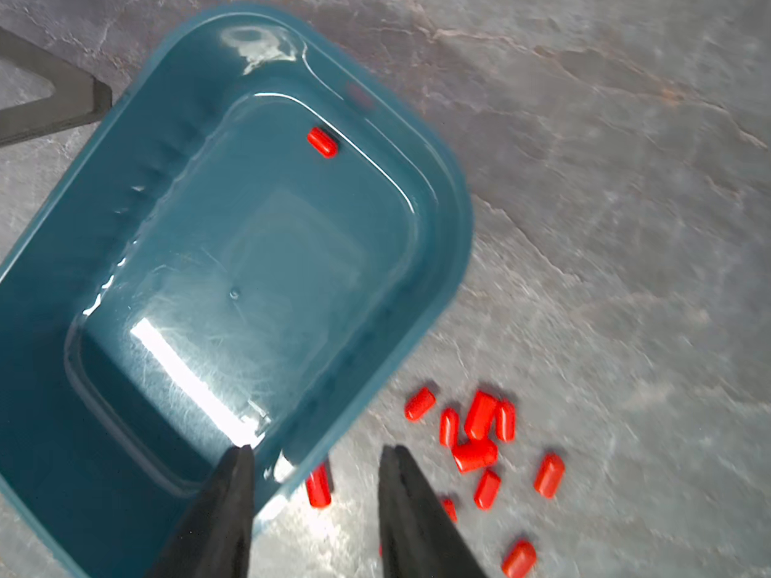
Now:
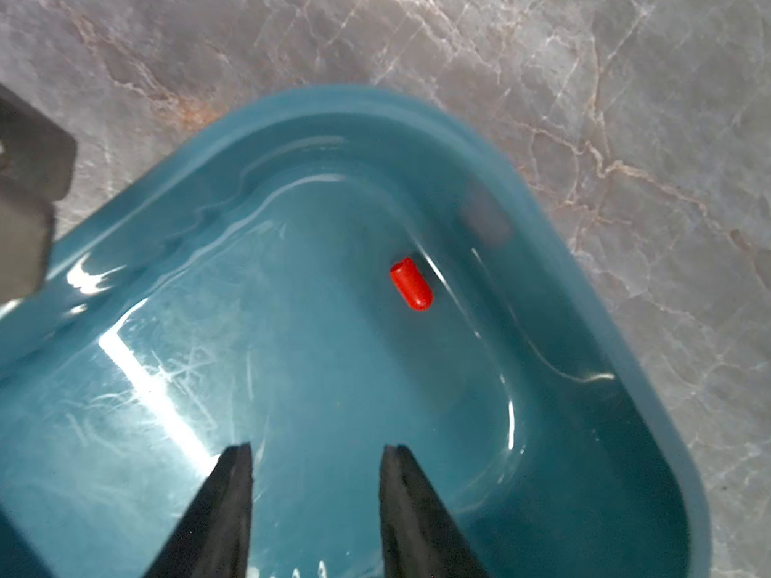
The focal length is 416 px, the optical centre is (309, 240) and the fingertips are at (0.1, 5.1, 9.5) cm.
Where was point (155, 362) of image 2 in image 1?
[182, 237]
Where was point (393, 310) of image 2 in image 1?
[316, 163]
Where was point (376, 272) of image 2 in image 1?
[300, 141]
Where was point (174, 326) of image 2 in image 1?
[187, 211]
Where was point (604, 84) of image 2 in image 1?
out of view
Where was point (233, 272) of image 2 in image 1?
[214, 168]
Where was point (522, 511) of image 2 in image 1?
[426, 267]
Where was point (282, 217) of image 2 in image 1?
[236, 125]
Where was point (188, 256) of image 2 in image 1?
[186, 163]
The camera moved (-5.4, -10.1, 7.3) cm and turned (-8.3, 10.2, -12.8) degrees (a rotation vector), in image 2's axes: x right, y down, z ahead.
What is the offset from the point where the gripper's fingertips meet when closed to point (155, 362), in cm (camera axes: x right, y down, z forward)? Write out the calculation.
Same point in image 1: (182, 237)
Lens distortion: small
With the camera's turn undone = (182, 237) rotated by (8.3, -10.2, 12.8) degrees = (104, 134)
Parallax in y = 134 - 362 = -228 px
Pixels from centre = 134 - 240 = -106 px
Depth = (focal length · move down - pixels from centre · move ahead) / parallax = (416 · (-10.1) - (-106) · 7.3) / (-228) = (-4201.6 - (-773.8)) / (-228) = -3427.8 / (-228) = 15.0 cm
Right of the camera ≈ -5.6 cm
Down from the camera ≈ 4.1 cm
From the fingertips = (right, down, depth) - fingertips = (-5.6, 4.1, 15.0) - (0.1, 5.1, 9.5) = (-5.7, -1.0, 5.5) cm
Would the fingertips close on that exact spot? no
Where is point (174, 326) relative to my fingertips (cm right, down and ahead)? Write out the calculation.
Same point in image 1: (187, 211)
Lens distortion: small
With the camera's turn undone = (187, 211) rotated by (8.3, -10.2, 12.8) degrees = (115, 107)
Parallax in y = 107 - 326 = -219 px
Pixels from centre = 107 - 240 = -133 px
Depth = (focal length · move down - pixels from centre · move ahead) / parallax = (416 · (-10.1) - (-133) · 7.3) / (-219) = (-4201.6 - (-970.9)) / (-219) = -3230.7 / (-219) = 14.8 cm
Right of the camera ≈ -4.8 cm
Down from the camera ≈ 2.8 cm
From the fingertips = (right, down, depth) - fingertips = (-4.8, 2.8, 14.8) - (0.1, 5.1, 9.5) = (-4.9, -2.3, 5.3) cm
Would the fingertips close on that exact spot? no
